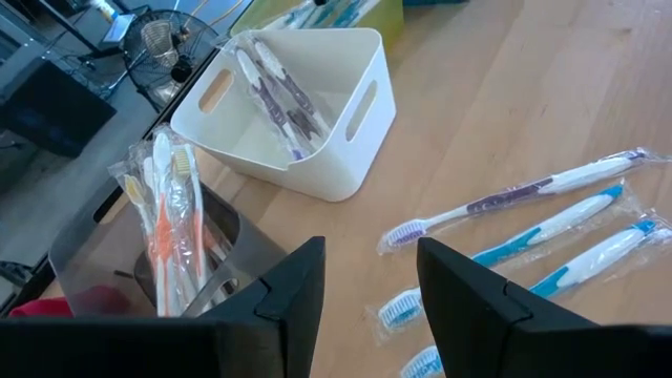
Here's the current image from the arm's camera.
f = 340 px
What's the offset between my fingertips and the blue-and-white toothbrush at pixel x=427, y=362, per axis of my own frame? It needs 4.8 centimetres right, 12.5 centimetres down and 7.4 centimetres forward.
